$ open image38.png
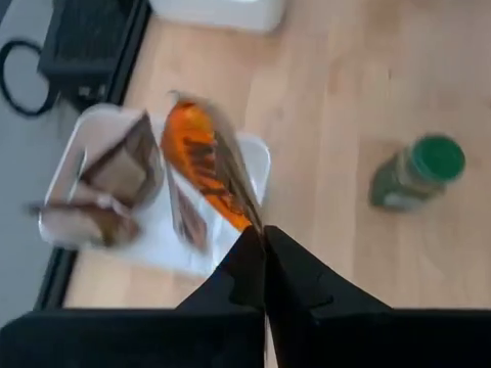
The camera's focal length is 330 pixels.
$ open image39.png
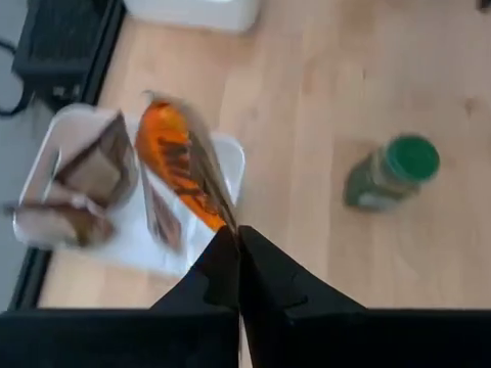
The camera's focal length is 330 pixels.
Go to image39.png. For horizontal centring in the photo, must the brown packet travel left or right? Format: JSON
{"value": "right"}

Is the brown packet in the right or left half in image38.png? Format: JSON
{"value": "left"}

